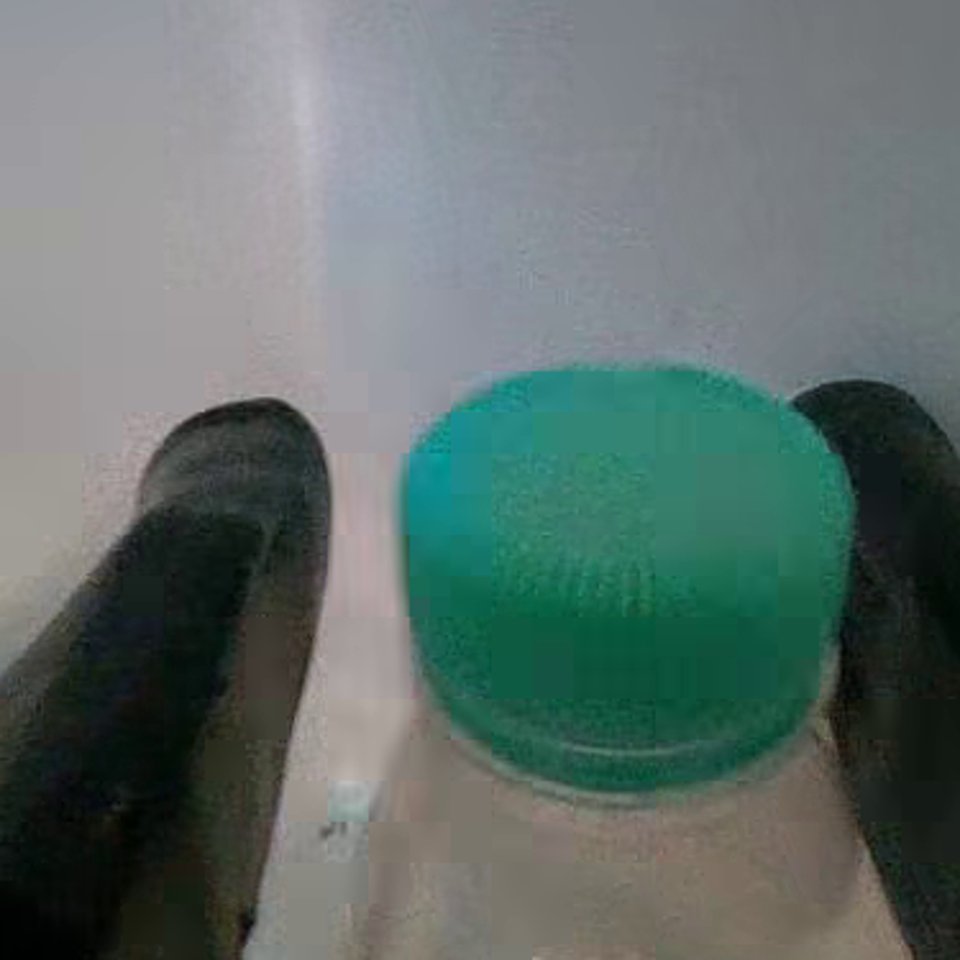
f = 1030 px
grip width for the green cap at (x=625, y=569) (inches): 1.2
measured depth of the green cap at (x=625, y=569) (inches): 2.6
